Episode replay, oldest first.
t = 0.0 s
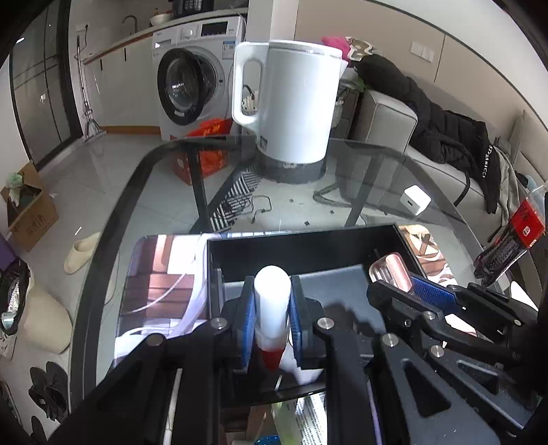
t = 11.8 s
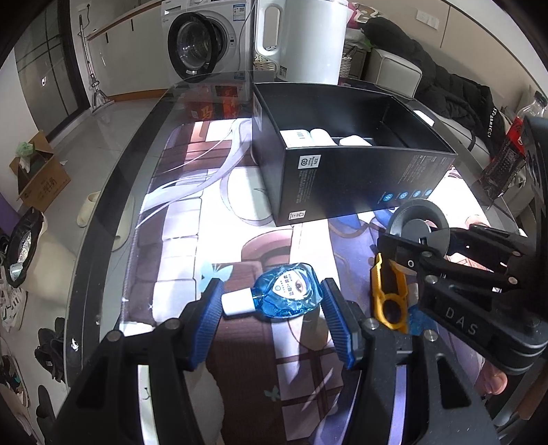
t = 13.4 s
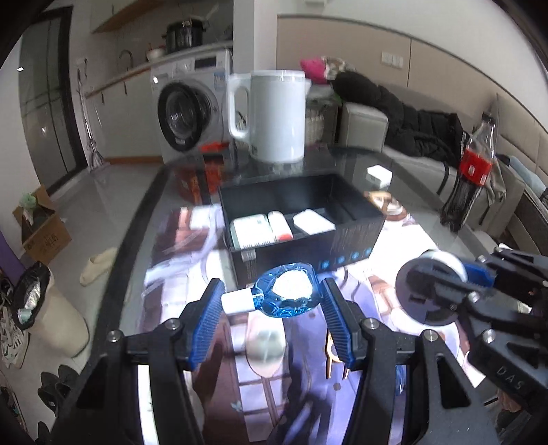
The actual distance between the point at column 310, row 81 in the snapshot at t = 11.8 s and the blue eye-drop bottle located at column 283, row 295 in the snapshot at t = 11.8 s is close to 0.433 m.
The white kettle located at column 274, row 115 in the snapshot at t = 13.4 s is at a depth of 0.443 m.
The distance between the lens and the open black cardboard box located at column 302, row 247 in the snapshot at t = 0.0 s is 0.184 m.
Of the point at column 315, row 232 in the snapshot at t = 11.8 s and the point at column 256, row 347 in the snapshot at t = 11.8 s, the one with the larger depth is the point at column 315, row 232 in the snapshot at t = 11.8 s.
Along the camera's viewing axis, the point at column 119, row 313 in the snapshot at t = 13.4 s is 0.189 m out.
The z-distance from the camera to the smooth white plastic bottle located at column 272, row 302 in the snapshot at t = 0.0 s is 0.097 m.
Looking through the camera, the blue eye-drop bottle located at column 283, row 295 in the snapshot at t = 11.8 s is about 0.108 m away.
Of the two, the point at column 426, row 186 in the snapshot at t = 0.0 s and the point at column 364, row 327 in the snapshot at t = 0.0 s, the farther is the point at column 426, row 186 in the snapshot at t = 0.0 s.
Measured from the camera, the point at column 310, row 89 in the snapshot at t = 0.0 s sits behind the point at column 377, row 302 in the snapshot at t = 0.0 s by 0.174 m.
